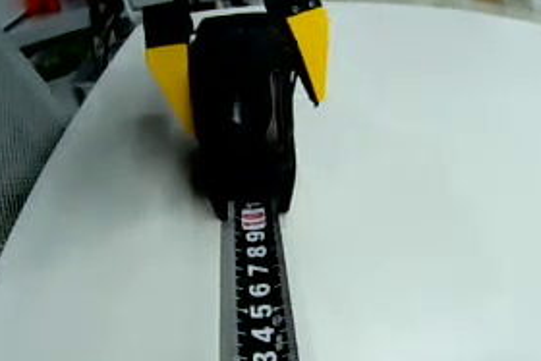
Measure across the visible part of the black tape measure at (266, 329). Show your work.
Real size ≈ 2.1 cm
Endpoints: (233, 331), (293, 328)
Size in the image = √((293 - 233)² + (331 - 328)²) = 60 px
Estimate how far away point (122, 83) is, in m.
0.331
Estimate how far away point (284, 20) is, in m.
0.183
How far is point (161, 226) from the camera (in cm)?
20.0
